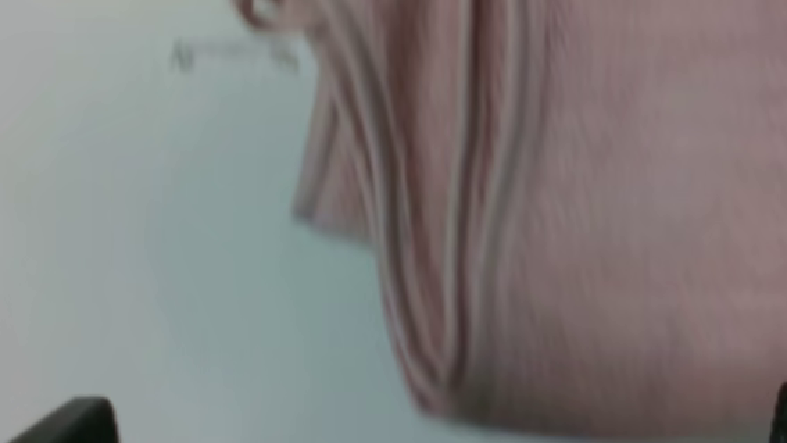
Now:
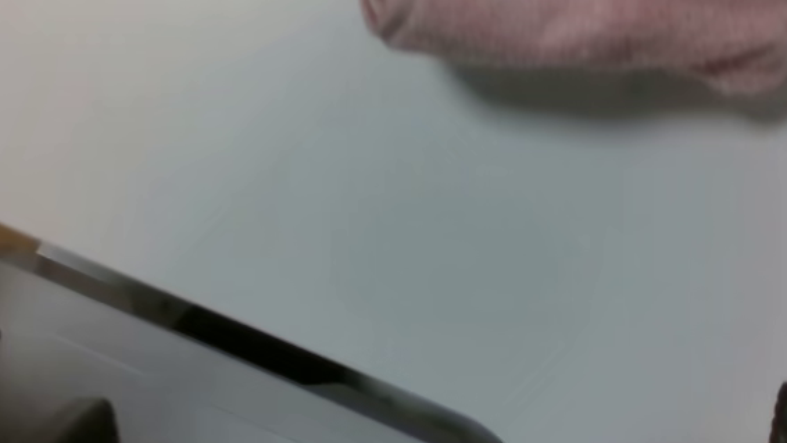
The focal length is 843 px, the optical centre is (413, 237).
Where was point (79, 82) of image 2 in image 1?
[32, 378]
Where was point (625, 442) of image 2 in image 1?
out of view
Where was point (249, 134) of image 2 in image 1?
[251, 423]
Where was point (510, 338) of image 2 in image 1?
out of view
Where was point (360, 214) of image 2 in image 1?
out of view
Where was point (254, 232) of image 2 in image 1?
out of view
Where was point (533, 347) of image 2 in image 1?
out of view
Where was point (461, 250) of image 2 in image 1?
out of view
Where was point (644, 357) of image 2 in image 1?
out of view
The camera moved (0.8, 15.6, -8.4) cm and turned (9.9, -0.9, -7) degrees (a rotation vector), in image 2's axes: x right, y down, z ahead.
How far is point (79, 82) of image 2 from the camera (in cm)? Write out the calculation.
Match in image 1: (32, 378)
Lens distortion: small
Corrected for the turn = (32, 378) rotated by (-9.9, 0.9, 7) degrees = (9, 482)
Disparity in y = 482 - 82 = 400 px
Pixels from centre = 482 - 237 = 245 px
Depth = (focal length × move down - pixels from centre × move ahead) / disparity = (843 × 15.6 - 245 × (-8.4)) / 400 = (13150.8 - (-2058)) / 400 = 15208.8 / 400 = 38.0 cm
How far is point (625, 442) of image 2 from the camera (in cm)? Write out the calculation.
Match in image 1: out of view, so can't triangulate
Estimated depth ≈ 36.1 cm
